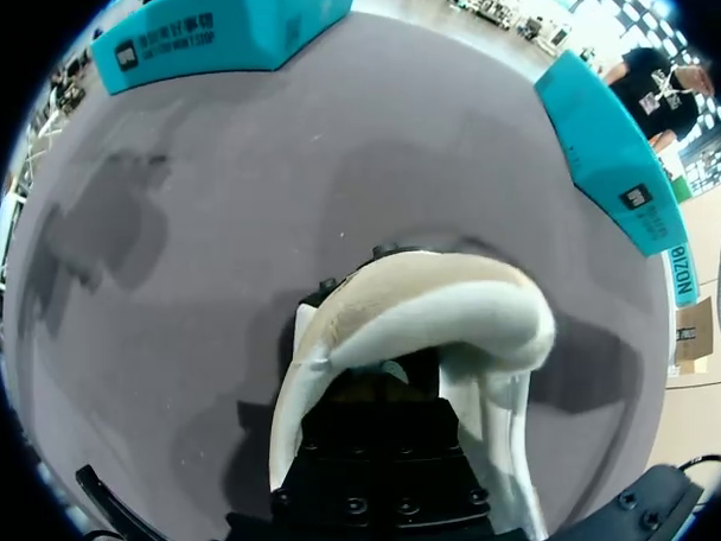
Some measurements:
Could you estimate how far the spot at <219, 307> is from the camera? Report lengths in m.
about 0.136 m
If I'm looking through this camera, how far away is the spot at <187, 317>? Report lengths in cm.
about 13.1 cm
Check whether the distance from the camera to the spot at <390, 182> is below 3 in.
no
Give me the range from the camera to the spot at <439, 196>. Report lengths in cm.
about 18.3 cm
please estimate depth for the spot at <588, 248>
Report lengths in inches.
about 8.4 in
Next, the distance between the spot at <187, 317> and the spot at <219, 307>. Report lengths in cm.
about 2.5 cm
